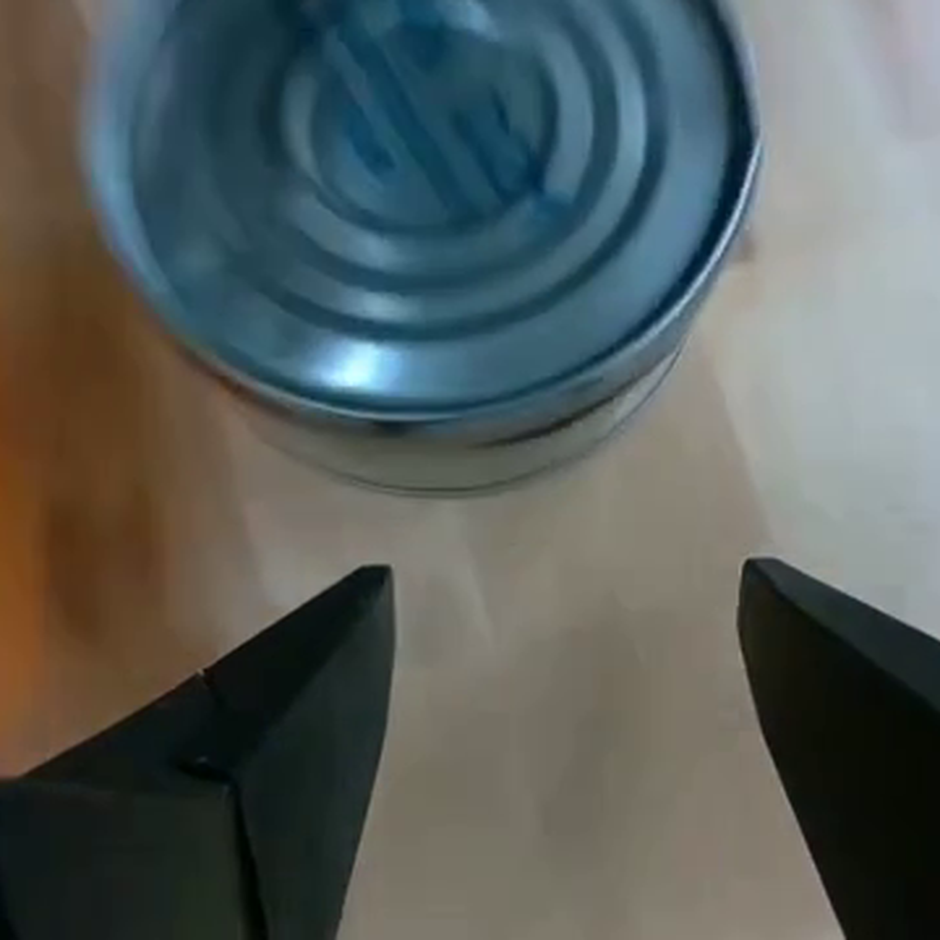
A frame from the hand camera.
**Lining up with the silver can — what's the left/right and up/down move for the gripper in millimetres?**
left: 21, then up: 52

**how much further does the gripper need to advance to be level with the silver can
Give it in millimetres. Digits only.**
20

